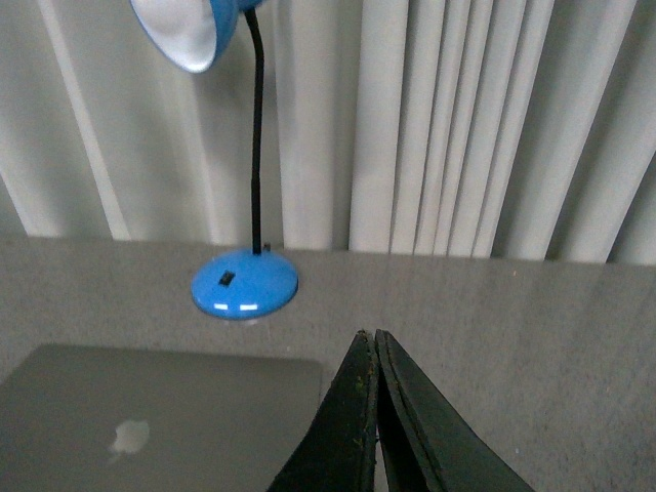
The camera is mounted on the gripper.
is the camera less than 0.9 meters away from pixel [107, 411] yes
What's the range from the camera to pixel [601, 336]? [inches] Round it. 19 inches
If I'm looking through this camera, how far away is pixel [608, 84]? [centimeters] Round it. 52 centimeters
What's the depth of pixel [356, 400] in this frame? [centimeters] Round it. 7 centimeters
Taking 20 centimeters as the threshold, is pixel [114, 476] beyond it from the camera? yes
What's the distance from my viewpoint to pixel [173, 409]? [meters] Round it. 0.37 meters
